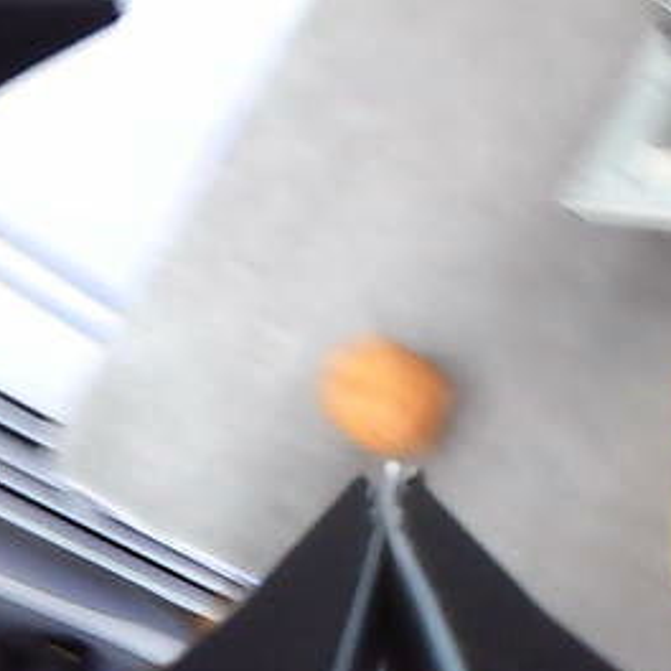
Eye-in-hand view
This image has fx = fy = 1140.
How wide is the round brownish potato at (385,395) where the fingers would close on it in inches? Approximately 3.0 inches.
